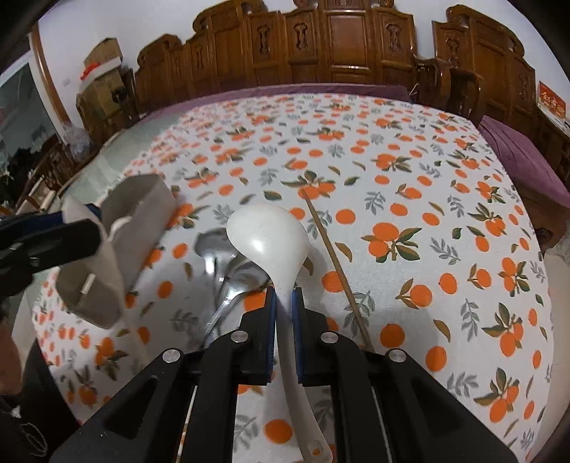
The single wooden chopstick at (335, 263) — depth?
~0.192 metres
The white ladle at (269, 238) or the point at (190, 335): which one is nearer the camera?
The white ladle at (269, 238)
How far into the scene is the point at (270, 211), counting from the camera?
~0.138 metres
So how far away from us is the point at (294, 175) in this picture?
~0.278 metres
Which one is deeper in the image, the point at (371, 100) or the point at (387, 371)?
The point at (371, 100)
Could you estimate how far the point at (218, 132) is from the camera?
~0.416 metres
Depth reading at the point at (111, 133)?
~1.239 metres
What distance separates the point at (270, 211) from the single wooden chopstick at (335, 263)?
~0.086 metres
